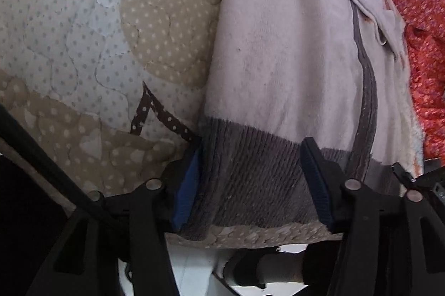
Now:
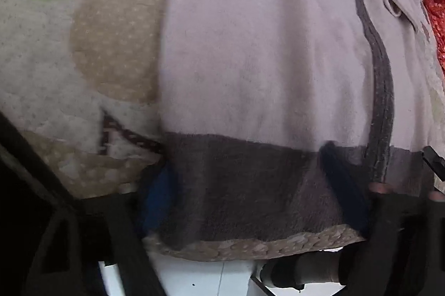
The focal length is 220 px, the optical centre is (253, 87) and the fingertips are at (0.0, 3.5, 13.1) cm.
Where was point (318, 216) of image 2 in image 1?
[308, 208]
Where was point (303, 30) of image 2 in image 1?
[320, 47]
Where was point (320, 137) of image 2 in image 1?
[324, 138]
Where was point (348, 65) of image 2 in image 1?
[346, 81]
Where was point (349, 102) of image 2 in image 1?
[344, 113]
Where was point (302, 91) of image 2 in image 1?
[316, 98]
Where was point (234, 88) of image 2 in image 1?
[266, 87]
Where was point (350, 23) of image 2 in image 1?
[349, 46]
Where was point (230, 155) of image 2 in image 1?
[255, 145]
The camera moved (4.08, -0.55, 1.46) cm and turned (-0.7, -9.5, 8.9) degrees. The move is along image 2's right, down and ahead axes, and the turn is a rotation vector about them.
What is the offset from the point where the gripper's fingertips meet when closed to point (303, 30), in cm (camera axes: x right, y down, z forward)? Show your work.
Same point in image 1: (320, 47)
Lens distortion: small
Without the rotation = (320, 47) rotated by (0.7, 9.5, -8.9) degrees = (355, 28)
Shift in x = 355 − 303 = 52 px
Pixels from centre = 355 − 253 = 102 px
Depth = (focal length × move right − pixels from centre × move ahead) / shift = (220 × 4.08 − 102 × 1.46) / 52 = (897.6 − 148.92) / 52 = 748.68 / 52 = 14.4 cm
Right of the camera ≈ 3.4 cm
Down from the camera ≈ -3.9 cm
From the fingertips = (right, down, depth) − fingertips = (3.4, -3.9, 14.4) − (0.0, 3.5, 13.1) = (3.4, -7.4, 1.3) cm
Between the fingers? no
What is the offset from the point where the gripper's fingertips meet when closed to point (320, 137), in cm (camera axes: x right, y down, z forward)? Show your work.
Same point in image 1: (324, 138)
Lens distortion: small
Without the rotation = (324, 138) rotated by (0.7, 9.5, -8.9) degrees = (374, 123)
Shift in x = 374 − 320 = 54 px
Pixels from centre = 374 − 253 = 121 px
Depth = (focal length × move right − pixels from centre × move ahead) / shift = (220 × 4.08 − 121 × 1.46) / 54 = (897.6 − 176.66) / 54 = 720.94 / 54 = 13.4 cm
Right of the camera ≈ 4.3 cm
Down from the camera ≈ 3.2 cm
From the fingertips = (right, down, depth) − fingertips = (4.3, 3.2, 13.4) − (0.0, 3.5, 13.1) = (4.3, -0.3, 0.3) cm
Between the fingers? maybe
